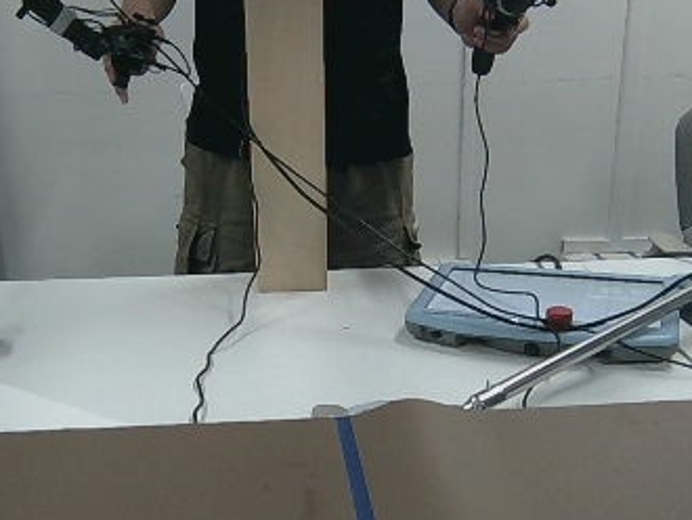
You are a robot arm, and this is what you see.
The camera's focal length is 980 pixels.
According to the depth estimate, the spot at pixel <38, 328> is 115 centimetres from the camera.
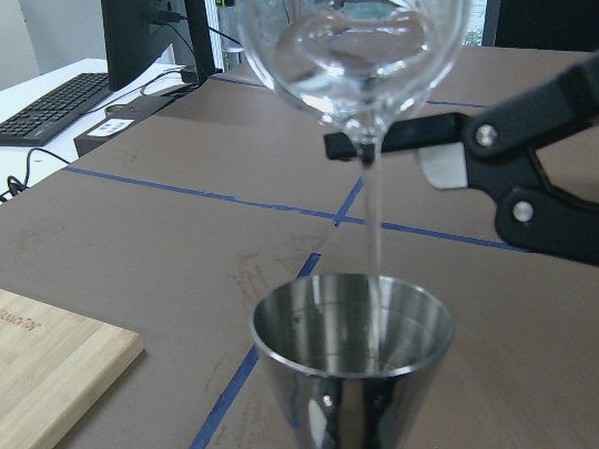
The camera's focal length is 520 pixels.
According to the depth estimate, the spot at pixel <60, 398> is 36 centimetres from the camera.
